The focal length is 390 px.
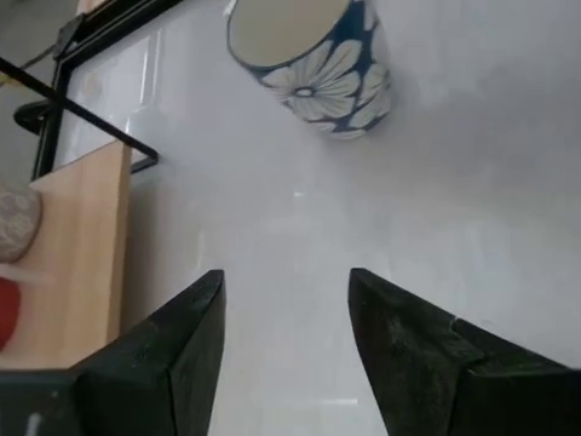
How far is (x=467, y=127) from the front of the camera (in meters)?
0.26

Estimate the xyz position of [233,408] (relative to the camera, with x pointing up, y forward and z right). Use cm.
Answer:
(-13.6, 27.6, -4.1)

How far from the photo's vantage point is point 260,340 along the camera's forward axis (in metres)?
0.28

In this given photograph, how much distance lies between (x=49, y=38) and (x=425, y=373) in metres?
3.23

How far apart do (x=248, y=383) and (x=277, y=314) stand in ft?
0.17

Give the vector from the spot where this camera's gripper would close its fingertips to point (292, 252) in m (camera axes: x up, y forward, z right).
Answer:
(-0.006, 0.185, 0.000)

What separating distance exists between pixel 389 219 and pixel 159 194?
0.23m

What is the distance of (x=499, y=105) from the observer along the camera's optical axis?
0.26m

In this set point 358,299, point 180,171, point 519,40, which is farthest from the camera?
point 180,171

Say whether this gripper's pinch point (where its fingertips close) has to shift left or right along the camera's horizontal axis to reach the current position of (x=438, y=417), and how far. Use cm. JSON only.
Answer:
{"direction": "right", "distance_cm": 2.5}

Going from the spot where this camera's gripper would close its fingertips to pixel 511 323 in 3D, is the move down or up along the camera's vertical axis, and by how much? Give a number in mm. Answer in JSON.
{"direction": "down", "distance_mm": 37}

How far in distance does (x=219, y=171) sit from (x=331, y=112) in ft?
0.46

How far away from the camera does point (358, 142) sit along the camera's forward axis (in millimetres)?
298

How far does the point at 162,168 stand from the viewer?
1.295 feet

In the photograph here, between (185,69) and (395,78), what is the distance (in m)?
0.24

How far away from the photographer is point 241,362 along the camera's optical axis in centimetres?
28.4

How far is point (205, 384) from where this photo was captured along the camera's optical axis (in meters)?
0.07

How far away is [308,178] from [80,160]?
246 mm

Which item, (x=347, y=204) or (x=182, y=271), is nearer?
(x=347, y=204)

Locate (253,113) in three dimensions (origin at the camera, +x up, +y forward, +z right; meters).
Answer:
(0.096, 0.359, -0.035)

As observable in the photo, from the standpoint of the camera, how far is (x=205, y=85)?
0.40 metres

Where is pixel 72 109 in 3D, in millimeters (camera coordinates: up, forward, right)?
(92, 316, -185)

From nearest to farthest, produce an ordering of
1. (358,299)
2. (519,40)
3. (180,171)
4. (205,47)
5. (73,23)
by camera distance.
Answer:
1. (358,299)
2. (519,40)
3. (180,171)
4. (205,47)
5. (73,23)

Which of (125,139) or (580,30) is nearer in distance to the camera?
(580,30)

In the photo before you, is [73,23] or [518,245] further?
[73,23]

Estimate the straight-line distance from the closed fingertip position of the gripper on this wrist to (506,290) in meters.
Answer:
0.17

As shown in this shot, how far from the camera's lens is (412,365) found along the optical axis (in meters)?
0.08
